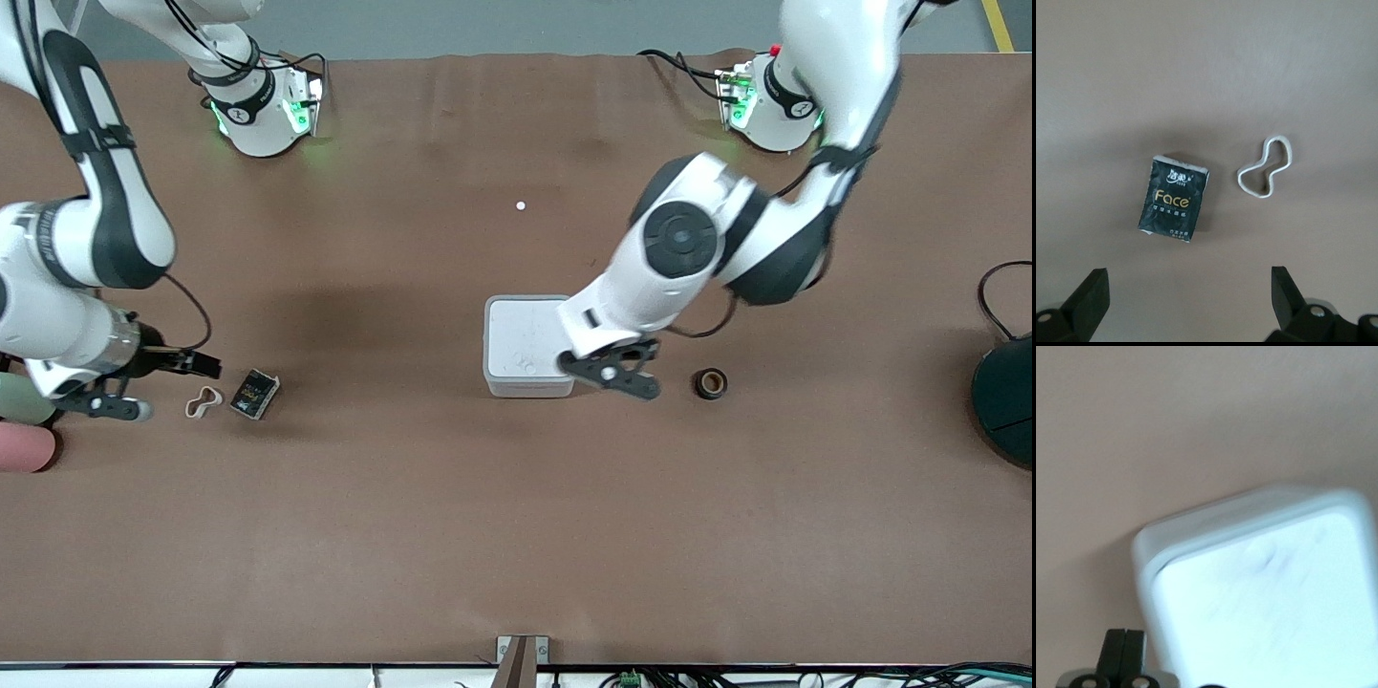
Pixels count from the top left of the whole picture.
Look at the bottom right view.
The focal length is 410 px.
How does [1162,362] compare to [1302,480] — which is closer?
[1162,362]

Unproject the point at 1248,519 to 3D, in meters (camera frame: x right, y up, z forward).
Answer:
(0.024, -0.001, 0.257)

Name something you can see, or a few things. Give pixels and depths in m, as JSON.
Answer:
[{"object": "bin", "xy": [1273, 597], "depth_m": 0.262}]

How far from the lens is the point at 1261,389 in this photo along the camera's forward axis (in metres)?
0.360

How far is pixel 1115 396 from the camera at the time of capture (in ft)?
1.084

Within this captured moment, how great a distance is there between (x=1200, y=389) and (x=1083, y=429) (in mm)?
105

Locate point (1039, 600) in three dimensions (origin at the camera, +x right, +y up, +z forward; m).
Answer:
(-0.148, -0.074, 0.341)

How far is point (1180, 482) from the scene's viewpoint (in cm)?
35.6

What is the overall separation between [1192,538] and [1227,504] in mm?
105

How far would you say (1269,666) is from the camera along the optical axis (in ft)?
0.887

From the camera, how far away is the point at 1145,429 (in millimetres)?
341

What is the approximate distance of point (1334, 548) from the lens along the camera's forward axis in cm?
26.6

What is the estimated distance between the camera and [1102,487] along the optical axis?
33.9 centimetres

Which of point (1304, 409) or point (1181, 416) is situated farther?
point (1304, 409)

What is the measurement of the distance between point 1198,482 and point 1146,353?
0.116 metres

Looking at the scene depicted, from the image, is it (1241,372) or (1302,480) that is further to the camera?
(1302,480)

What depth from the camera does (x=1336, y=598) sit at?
0.894ft
